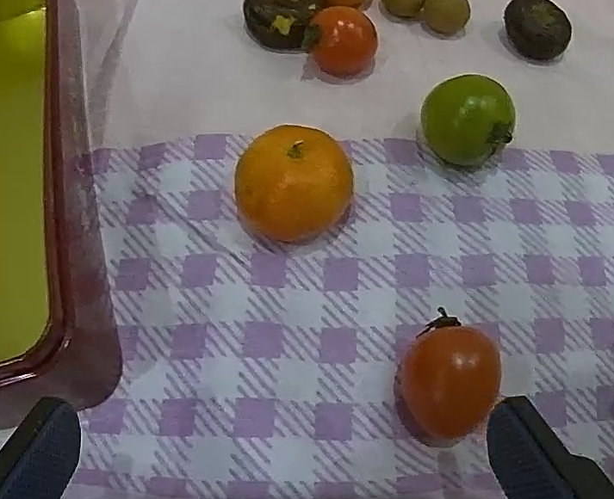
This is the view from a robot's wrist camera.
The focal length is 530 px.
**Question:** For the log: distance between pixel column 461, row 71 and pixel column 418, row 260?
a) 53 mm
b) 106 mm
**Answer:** b

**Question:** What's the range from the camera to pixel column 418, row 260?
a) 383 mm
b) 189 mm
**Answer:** b

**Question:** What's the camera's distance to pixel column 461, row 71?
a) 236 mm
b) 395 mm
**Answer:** a

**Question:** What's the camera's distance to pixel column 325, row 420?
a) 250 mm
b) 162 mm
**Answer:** b

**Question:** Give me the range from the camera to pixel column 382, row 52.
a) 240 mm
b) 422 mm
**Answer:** a

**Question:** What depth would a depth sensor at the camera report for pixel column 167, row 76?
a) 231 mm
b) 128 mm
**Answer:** a

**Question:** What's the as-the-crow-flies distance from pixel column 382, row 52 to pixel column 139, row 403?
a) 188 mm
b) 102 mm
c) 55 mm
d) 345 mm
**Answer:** a

